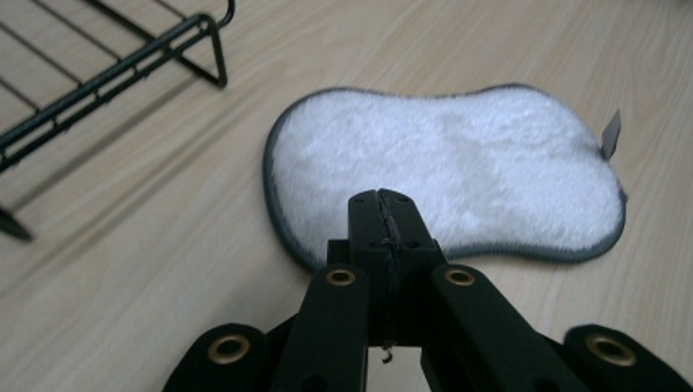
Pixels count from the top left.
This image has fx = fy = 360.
Along the viewing direction, how far away is the surface at (296, 214), in cm?

15 cm

Is the surface at (337, 267) more in the foreground than the surface at (272, 77)? Yes or no?

yes

How far into the scene is the surface at (324, 22), counting from the camera, in cm?

22 cm

Which is nearer to the camera, would you say: the surface at (30, 366) or the surface at (139, 162)?

the surface at (30, 366)

Camera-to-surface at (267, 273) range, in cm?

14 cm

